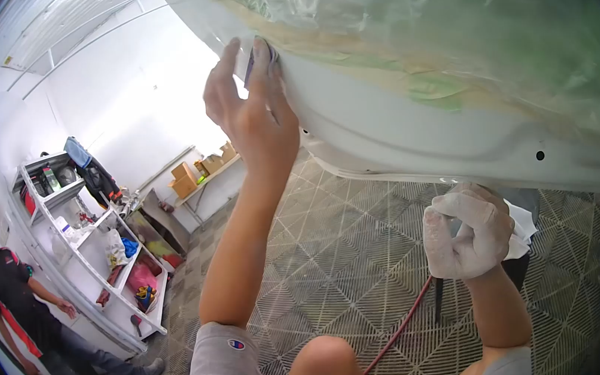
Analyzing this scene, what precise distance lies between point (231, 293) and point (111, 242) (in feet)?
6.424

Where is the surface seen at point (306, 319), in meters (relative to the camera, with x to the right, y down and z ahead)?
(0.025, 0.604, 0.914)

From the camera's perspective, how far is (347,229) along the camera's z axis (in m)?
1.269

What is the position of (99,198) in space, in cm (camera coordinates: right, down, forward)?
(-209.0, 12.8, 167.8)

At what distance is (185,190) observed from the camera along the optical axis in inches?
93.17

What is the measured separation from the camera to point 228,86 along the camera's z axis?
19.7cm

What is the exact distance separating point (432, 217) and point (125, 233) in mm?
2658

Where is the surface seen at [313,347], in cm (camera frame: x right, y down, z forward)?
(2.4, 29.7, 34.7)

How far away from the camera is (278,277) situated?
122.6 centimetres

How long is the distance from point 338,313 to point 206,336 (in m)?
0.776

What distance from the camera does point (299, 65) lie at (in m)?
0.191

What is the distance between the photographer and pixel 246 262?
26.2 centimetres

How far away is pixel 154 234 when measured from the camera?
6.230 feet

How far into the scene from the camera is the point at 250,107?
198 mm

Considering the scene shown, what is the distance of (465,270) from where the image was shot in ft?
0.469
